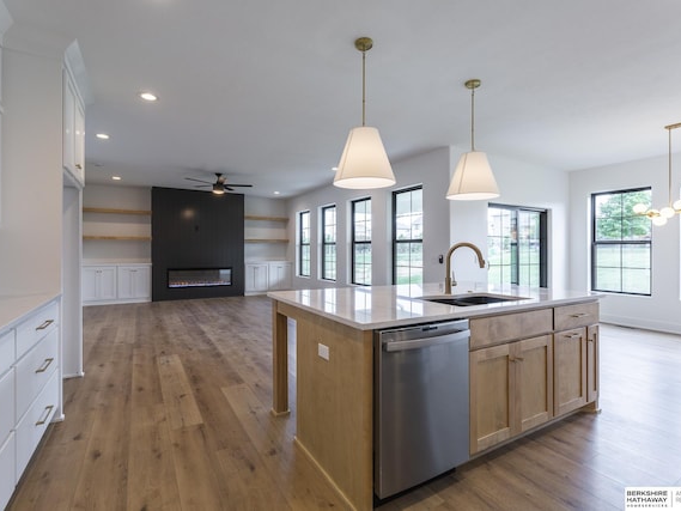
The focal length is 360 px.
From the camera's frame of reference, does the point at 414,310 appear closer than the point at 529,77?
Yes

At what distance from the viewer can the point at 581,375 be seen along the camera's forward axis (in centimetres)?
251

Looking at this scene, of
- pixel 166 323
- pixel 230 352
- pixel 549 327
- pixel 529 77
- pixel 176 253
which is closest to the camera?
pixel 549 327

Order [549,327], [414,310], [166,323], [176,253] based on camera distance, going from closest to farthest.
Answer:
[414,310] → [549,327] → [166,323] → [176,253]

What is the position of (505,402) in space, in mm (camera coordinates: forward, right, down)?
(2064, 944, 845)

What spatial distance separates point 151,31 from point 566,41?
9.08 feet

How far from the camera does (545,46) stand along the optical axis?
2.50m

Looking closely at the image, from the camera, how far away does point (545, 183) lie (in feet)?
19.6

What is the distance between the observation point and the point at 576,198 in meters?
6.26

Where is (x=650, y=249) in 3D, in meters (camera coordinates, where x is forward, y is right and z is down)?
(5.44, 4.64, -0.09)

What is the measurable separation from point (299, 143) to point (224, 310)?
12.2ft

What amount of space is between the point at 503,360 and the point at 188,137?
428 centimetres

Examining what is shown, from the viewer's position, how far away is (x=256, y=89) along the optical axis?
3141mm

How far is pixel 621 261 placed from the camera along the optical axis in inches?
229

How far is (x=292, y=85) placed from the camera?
121 inches

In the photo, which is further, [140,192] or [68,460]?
[140,192]

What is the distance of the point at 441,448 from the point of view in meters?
1.77

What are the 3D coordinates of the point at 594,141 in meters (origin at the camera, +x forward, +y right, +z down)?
(4.66, 3.26, -1.46)

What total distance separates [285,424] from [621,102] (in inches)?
163

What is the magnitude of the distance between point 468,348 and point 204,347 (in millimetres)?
3398

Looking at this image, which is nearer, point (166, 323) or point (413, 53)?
point (413, 53)

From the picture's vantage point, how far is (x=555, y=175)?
6.15 m

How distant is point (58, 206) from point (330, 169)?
4.39 m
